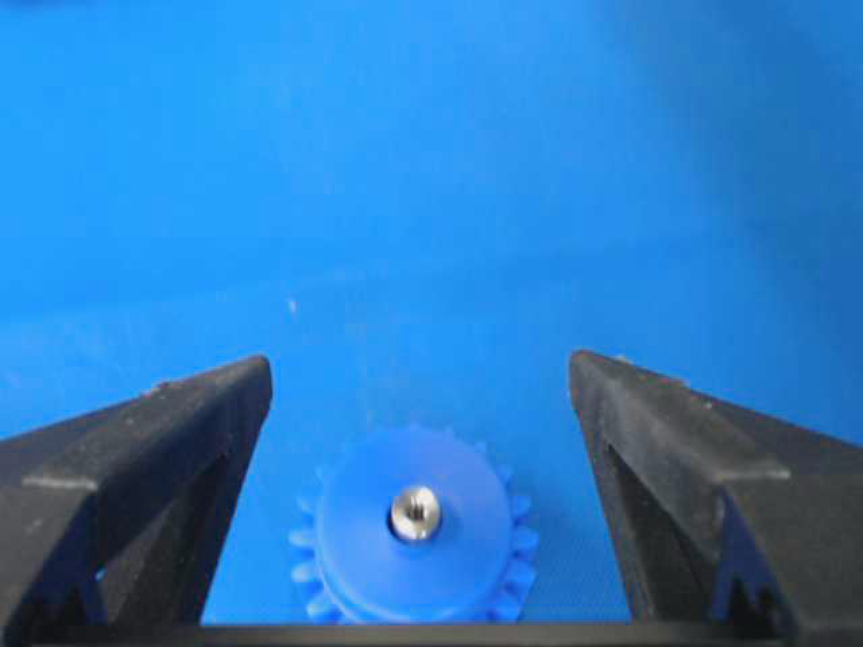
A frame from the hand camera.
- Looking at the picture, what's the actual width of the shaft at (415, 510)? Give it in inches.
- The width of the shaft at (415, 510) is 0.5 in.
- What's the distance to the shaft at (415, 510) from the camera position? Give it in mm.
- Seen from the camera, the shaft at (415, 510) lies at a depth of 204 mm.
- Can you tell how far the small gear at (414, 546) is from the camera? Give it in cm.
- The estimated depth of the small gear at (414, 546) from the camera is 20.1 cm.
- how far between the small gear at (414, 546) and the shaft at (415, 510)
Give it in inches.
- The distance from the small gear at (414, 546) to the shaft at (415, 510) is 0.3 in.
